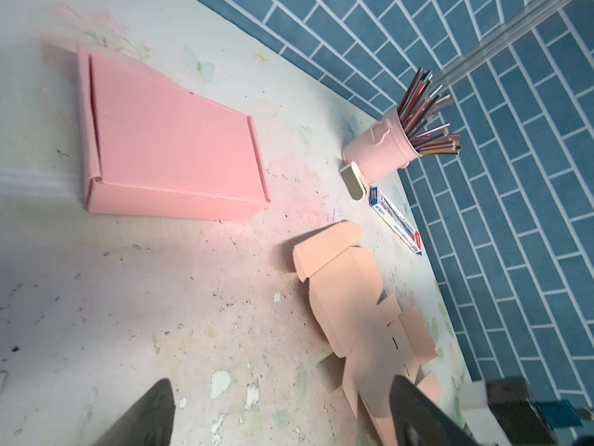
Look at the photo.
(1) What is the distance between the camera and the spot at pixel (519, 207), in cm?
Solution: Roughly 62.0 cm
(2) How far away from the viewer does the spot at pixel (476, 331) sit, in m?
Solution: Roughly 0.656 m
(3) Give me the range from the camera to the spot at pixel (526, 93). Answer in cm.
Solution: Roughly 62.9 cm
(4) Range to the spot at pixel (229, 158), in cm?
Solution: Roughly 24.7 cm
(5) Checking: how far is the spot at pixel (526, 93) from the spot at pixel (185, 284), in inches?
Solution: Roughly 31.8 in
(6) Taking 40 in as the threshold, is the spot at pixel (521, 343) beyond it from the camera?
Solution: No
